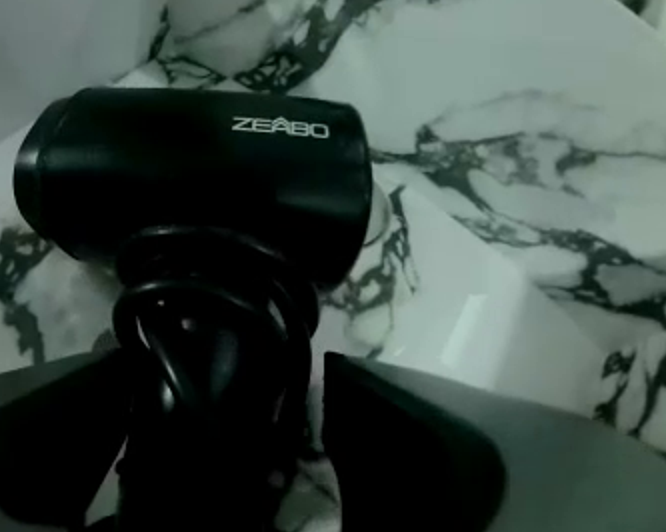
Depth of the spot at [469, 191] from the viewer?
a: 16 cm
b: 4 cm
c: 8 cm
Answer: a
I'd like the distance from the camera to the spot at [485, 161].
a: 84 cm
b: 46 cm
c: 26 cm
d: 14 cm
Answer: d
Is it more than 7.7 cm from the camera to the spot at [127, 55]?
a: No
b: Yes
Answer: b
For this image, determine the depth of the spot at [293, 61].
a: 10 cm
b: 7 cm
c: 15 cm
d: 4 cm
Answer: c
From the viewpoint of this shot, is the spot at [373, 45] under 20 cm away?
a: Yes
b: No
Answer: a
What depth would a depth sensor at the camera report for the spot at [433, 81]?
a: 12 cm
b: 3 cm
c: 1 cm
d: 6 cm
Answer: a
